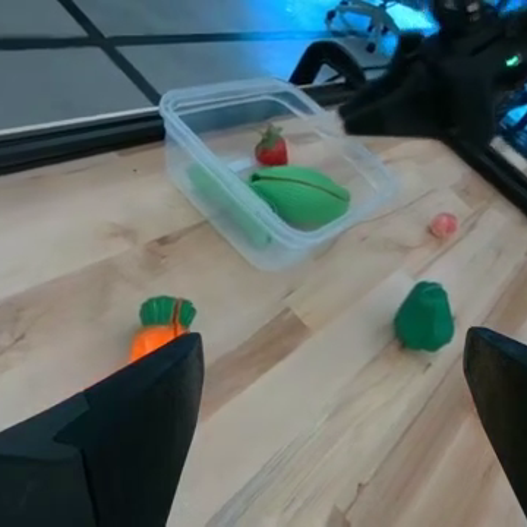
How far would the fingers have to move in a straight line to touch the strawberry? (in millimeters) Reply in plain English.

Looks like 381 millimeters.

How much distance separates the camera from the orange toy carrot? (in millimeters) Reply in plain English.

Maybe 287 millimeters.

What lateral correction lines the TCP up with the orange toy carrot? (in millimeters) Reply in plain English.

83 millimeters left.

